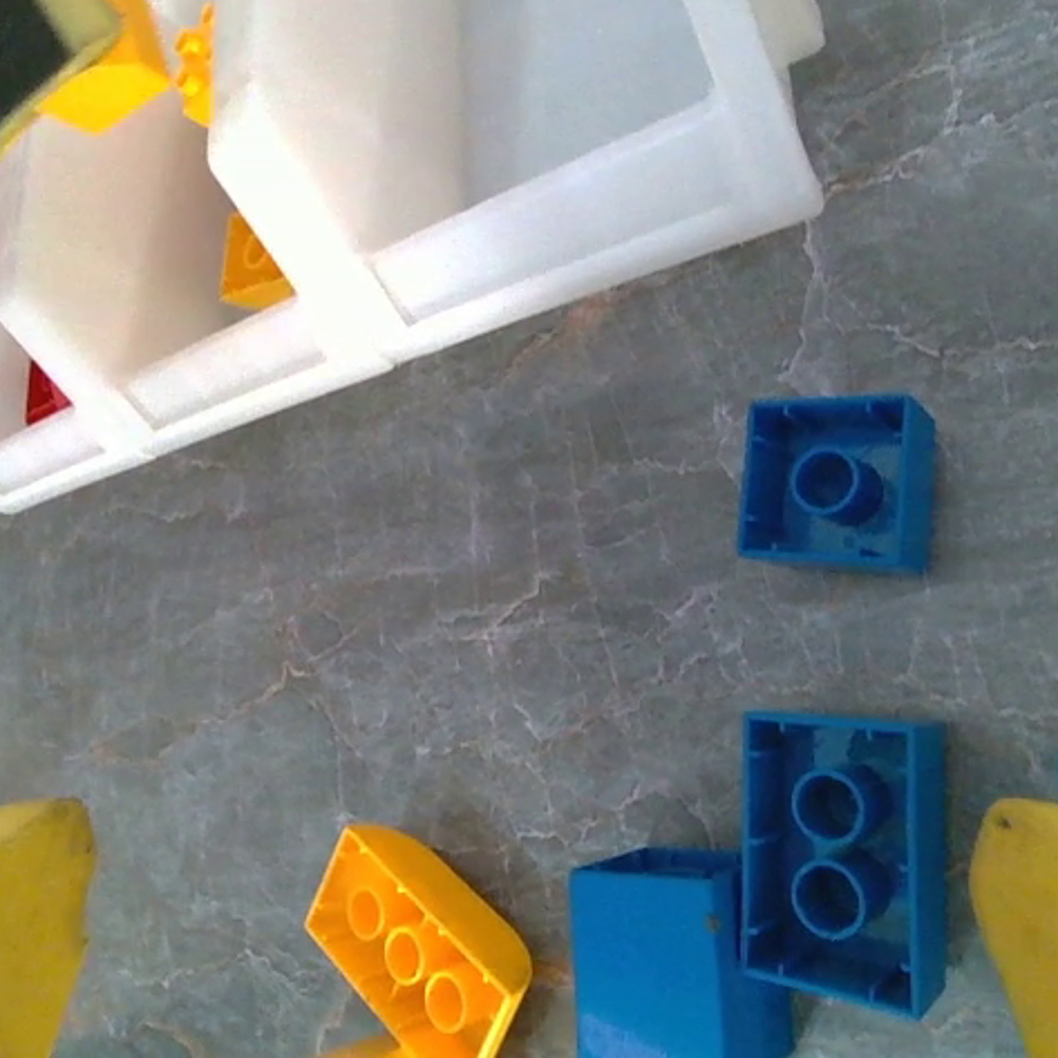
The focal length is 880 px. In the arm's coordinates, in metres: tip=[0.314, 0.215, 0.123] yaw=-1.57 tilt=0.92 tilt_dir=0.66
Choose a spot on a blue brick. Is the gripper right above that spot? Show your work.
Blue brick: at (839, 477)
Where the gripper would land: (825, 791)
Gap right in the image ≈ 0.005 m
Gap up in the image ≈ 0.059 m
Image right, in the arm's axes = (cos(yaw), sin(yaw)) = (cos(-1.57), sin(-1.57)) = (0.001, -1.000)
Image up, in the arm's axes = (-sin(yaw), cos(yaw)) = (1.000, 0.001)
Move = gap right × image right + gap up × image up = 0.005 × (0.001, -1.000) + 0.059 × (1.000, 0.001) = (0.059, -0.005) m
New position = tip + move = (0.314, 0.215) + (0.059, -0.005) = (0.373, 0.210) m
Distance to move = √(0.059² + (-0.005)²) = 0.059 m
Lined up (within 0.02 m)? 0.059 ≥ 0.02, so no
